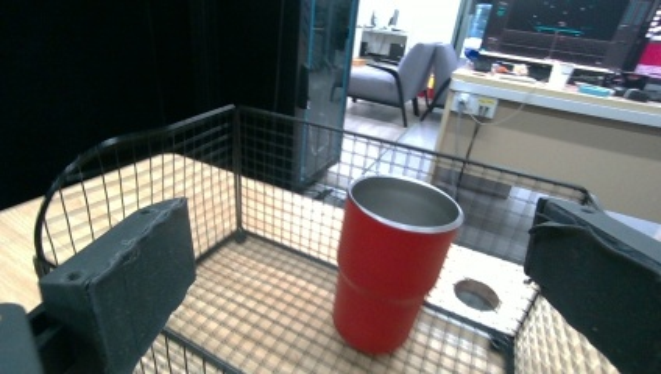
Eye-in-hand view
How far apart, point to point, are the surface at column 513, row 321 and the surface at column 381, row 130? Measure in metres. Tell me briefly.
Close to 2.75 meters.
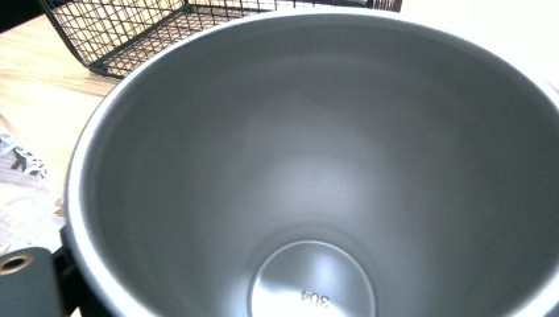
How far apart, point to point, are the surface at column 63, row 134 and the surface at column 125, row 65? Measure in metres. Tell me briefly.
Close to 0.12 meters.
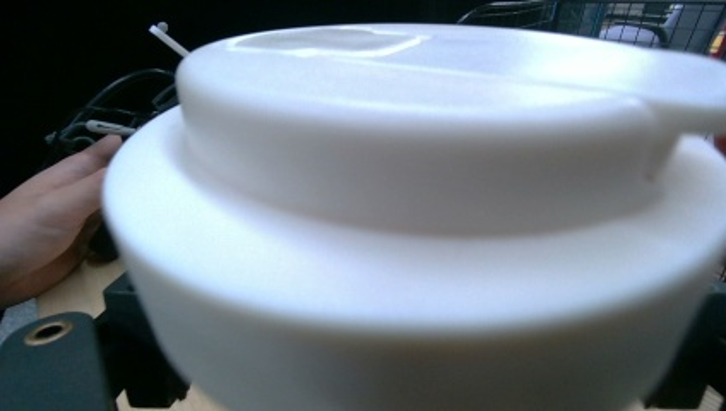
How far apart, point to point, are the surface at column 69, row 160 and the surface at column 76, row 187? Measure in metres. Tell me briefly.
Close to 0.05 meters.
